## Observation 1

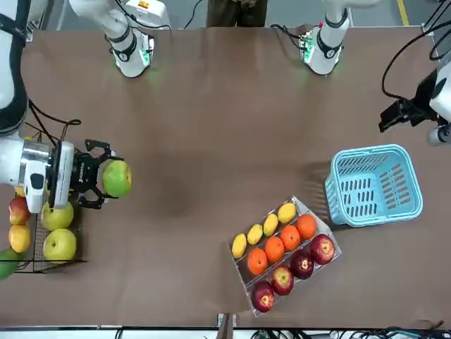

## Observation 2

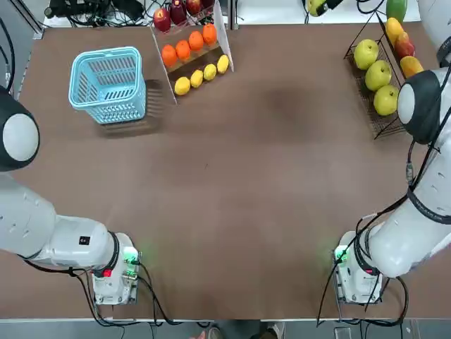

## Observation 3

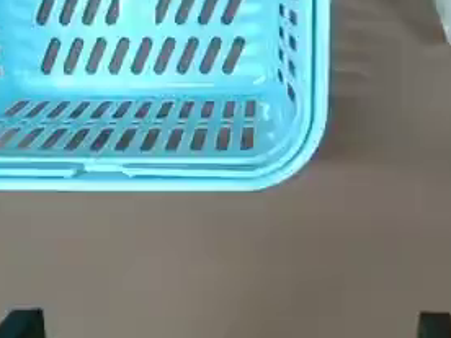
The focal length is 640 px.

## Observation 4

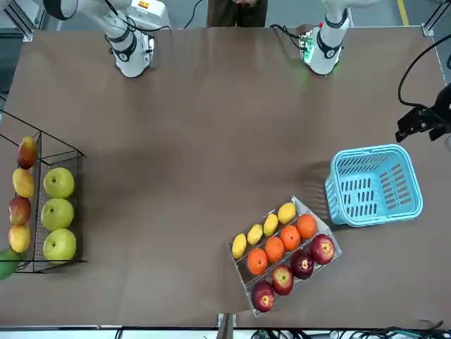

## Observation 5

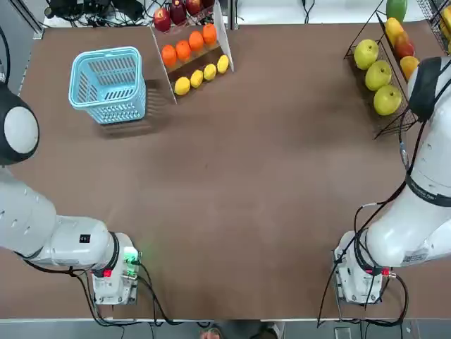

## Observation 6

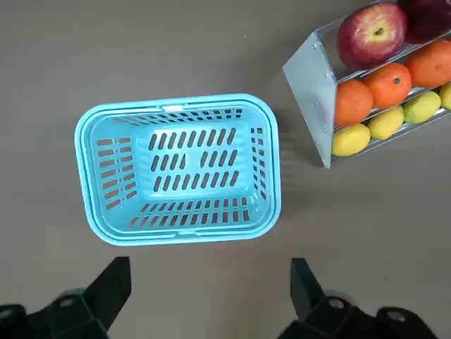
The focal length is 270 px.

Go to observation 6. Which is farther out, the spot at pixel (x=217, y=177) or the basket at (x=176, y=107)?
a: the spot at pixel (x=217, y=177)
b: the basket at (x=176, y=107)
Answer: a
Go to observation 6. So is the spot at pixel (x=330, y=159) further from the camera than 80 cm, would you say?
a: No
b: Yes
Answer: a
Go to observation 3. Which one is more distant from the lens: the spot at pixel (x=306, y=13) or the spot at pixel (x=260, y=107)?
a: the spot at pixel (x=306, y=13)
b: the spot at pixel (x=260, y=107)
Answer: b
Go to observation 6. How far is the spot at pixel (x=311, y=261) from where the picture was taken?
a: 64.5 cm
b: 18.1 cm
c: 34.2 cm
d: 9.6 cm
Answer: a
